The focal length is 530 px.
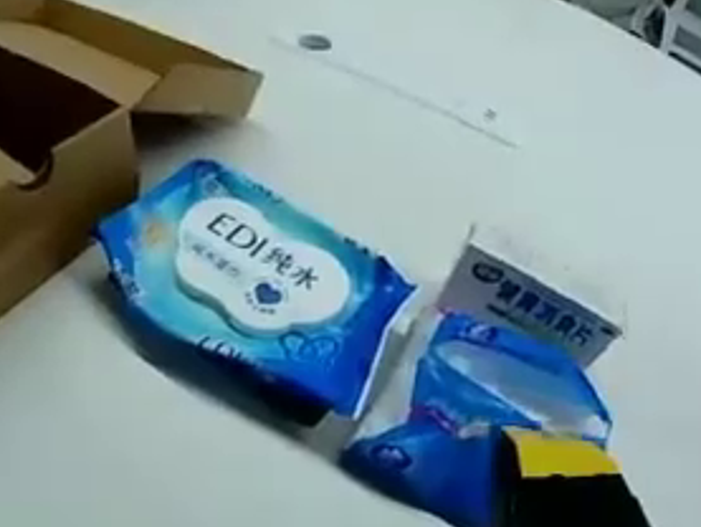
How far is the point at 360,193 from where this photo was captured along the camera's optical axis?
0.420 m

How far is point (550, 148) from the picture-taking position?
1.729 ft

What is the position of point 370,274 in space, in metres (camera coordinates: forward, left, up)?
(0.321, -0.012, -0.007)

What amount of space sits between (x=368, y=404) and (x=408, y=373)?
0.034 m

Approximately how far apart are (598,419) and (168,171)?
34.8cm

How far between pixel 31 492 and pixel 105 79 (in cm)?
34.8

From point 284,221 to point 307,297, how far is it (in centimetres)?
5.8

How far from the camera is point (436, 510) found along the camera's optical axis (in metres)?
0.268

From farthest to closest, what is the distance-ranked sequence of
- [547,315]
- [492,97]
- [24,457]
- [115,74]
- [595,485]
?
[492,97] → [115,74] → [547,315] → [24,457] → [595,485]

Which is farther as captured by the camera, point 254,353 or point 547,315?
point 547,315

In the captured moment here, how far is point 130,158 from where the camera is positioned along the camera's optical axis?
12.64 inches

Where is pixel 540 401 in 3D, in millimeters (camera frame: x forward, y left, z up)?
(256, -101, -70)

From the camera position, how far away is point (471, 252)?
1.051 feet

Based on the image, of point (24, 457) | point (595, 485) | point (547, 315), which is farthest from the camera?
point (547, 315)

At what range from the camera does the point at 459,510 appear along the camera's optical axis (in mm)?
263

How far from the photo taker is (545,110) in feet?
1.898

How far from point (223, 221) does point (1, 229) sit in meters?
0.135

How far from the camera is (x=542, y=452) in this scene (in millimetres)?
105

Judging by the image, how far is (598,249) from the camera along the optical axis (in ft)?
1.438

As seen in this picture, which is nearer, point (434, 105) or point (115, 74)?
point (115, 74)

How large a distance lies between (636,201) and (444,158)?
225 mm

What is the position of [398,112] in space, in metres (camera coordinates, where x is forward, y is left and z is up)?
(0.510, -0.052, 0.144)

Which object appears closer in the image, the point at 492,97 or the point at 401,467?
the point at 401,467
